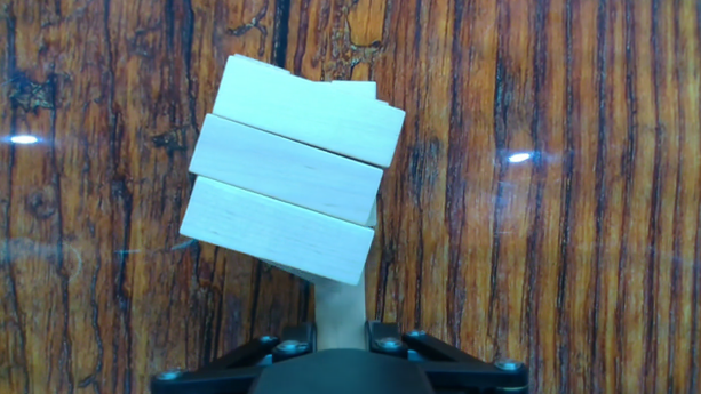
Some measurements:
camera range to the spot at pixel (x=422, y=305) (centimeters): 30.6
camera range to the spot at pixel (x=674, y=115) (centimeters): 31.5
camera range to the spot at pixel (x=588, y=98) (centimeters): 31.0
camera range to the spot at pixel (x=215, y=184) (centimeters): 20.8
